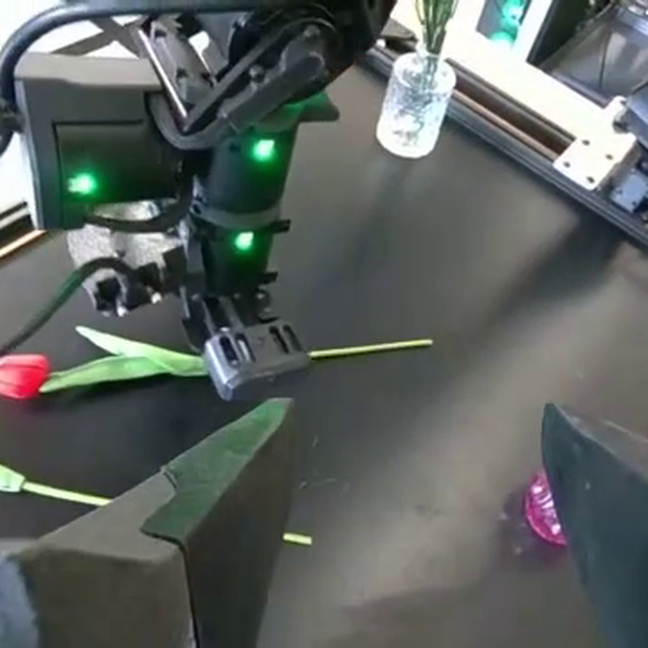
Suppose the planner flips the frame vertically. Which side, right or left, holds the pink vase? right
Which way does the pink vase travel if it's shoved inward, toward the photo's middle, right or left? left
